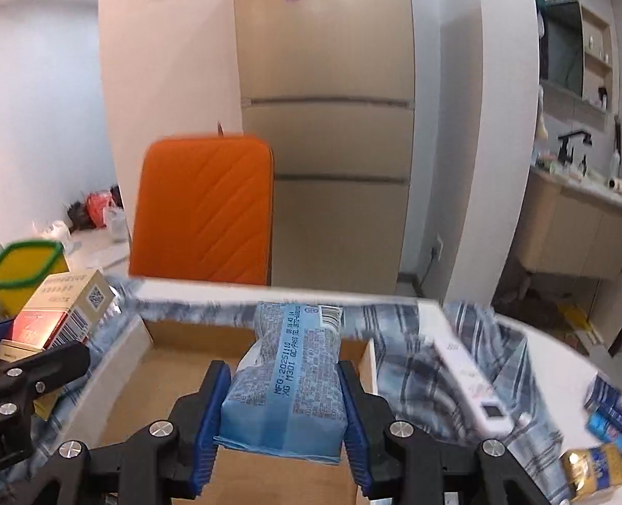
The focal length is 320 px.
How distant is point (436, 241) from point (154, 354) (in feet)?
4.284

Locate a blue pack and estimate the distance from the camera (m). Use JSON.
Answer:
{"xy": [286, 382], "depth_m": 0.093}

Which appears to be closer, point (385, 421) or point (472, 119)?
point (385, 421)

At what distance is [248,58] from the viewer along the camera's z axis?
786mm

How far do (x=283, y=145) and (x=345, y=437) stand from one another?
0.916 meters

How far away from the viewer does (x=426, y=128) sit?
133.4 cm

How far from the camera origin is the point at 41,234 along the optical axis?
1.960 m

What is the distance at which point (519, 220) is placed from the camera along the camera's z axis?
1121 mm

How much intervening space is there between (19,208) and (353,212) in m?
2.648

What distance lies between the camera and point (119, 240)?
213.4cm

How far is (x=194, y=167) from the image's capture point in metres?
0.563

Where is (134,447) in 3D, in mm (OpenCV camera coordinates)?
(-43, 47, 57)

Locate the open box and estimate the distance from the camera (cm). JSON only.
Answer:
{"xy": [230, 485], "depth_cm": 18.6}

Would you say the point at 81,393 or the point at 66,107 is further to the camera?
the point at 66,107

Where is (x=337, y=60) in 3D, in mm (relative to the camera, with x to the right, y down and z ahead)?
(87, -548, 778)

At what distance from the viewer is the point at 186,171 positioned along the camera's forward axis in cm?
57.1

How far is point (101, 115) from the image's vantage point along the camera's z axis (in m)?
2.495

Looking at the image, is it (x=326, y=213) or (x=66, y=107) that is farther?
(x=66, y=107)

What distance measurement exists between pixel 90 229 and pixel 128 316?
8.891 ft
